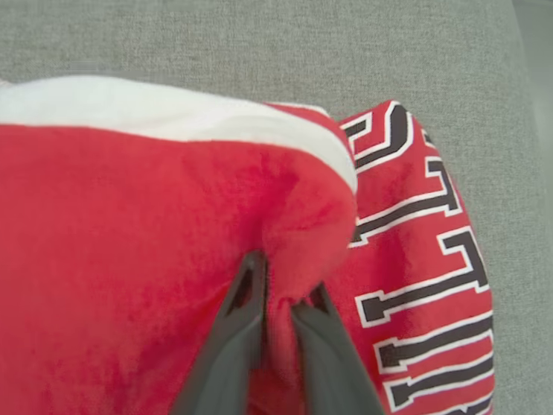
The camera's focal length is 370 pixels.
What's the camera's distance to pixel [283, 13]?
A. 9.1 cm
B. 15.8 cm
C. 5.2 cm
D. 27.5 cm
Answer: B.
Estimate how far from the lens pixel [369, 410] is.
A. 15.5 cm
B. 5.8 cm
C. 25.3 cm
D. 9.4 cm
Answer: B.
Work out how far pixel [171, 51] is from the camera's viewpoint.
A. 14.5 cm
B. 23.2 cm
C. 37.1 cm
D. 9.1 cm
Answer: A.
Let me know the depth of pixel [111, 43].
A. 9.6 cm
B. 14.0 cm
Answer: B.
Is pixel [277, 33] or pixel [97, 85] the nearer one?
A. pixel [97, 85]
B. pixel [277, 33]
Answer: A.
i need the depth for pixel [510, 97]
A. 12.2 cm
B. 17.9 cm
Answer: B.
